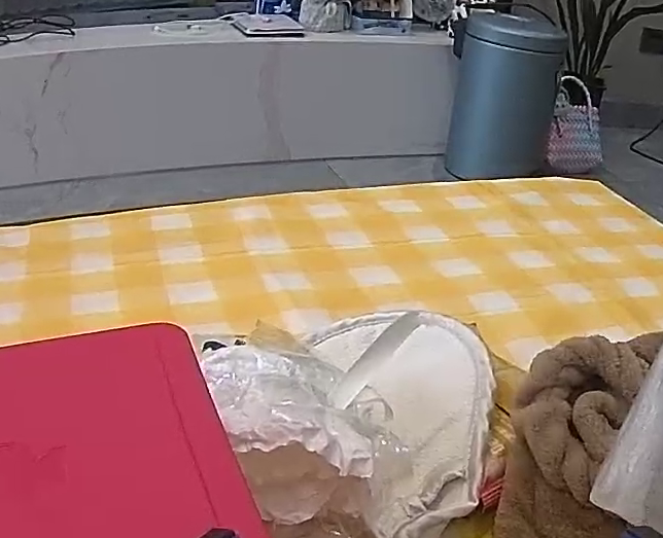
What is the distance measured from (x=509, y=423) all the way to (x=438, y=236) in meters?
0.27

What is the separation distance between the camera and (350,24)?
1831mm

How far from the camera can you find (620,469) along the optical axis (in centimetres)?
25.0

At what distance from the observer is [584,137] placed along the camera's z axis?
190.2 centimetres

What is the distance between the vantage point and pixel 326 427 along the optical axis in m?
0.26

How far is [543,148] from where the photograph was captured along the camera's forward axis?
71.10 inches

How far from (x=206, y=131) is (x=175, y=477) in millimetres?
1605

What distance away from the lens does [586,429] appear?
0.29 metres

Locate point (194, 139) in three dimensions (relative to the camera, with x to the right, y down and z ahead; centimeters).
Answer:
(-31.5, -29.8, 172.7)

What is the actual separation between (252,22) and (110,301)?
4.682 ft

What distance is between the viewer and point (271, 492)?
10.09 inches

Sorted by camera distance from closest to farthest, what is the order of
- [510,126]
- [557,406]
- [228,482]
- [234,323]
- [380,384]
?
[228,482]
[557,406]
[380,384]
[234,323]
[510,126]

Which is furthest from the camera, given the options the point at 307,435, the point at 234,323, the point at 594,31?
the point at 594,31

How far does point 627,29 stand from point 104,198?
1.67 meters

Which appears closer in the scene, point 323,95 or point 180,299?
point 180,299

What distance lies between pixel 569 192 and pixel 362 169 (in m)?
1.15

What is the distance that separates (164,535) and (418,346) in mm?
221

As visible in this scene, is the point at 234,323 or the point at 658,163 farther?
the point at 658,163

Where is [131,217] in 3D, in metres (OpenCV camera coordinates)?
(-0.153, -0.041, 0.573)

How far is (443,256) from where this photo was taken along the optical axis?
0.55 meters

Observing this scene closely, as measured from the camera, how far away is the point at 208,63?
1.65m

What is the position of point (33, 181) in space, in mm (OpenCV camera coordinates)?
(-670, -207, 1635)

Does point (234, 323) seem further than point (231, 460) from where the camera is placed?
Yes
